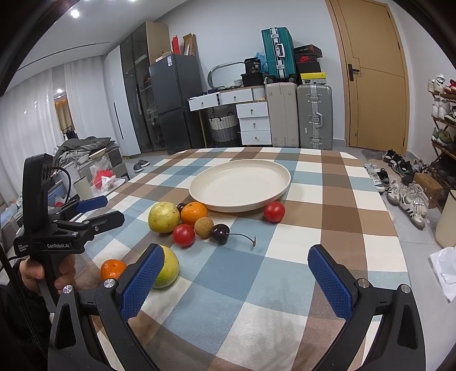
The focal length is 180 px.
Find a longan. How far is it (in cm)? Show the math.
Location: (204, 227)
Edges: (194, 223), (211, 230)
Size in pixels = √((211 - 194)² + (230 - 223)²) = 18 px
Real size ≈ 2.5 cm
Distance from the camera = focal length × real size / size in pixels = 180 × 2.5 / 18 = 25.0 cm
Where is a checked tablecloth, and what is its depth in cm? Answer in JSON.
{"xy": [313, 228], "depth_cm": 22.7}
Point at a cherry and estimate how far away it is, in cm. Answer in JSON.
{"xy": [220, 233], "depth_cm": 22.0}
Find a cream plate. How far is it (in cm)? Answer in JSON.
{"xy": [241, 185], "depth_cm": 35.8}
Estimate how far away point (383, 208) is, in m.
0.23
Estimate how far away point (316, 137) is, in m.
1.49
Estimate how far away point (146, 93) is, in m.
2.05
